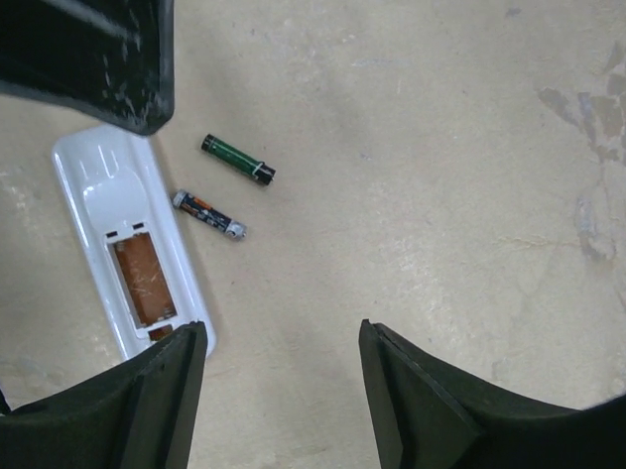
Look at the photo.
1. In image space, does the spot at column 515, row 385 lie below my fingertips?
Yep.
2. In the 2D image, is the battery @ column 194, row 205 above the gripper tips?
Yep.
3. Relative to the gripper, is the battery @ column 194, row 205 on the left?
Yep.
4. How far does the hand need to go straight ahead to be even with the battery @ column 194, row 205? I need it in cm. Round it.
9 cm.
